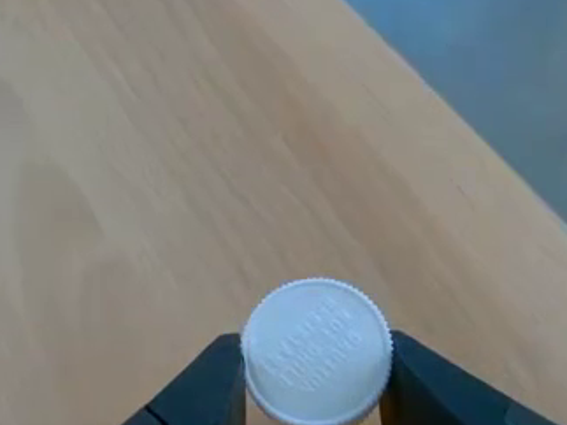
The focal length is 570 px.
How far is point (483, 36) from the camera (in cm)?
144.1
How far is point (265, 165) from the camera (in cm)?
18.3
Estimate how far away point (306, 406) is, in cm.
9.3
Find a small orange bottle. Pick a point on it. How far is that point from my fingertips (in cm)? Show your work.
Where the fingertips would meet: pixel (316, 355), depth: about 10.9 cm
Small orange bottle: pixel (316, 359), depth: about 9.5 cm
Ahead = object depth - fingertip depth = 9.5 - 10.9 = -1.4 cm
Right of the fingertips: about -0.1 cm
Down from the fingertips: about -0.2 cm
Straight-line distance = sqrt(ahead^2 + right^2 + down^2) = sqrt((-1.4)^2 + (-0.1)^2 + (-0.2)^2) = 1.4 cm
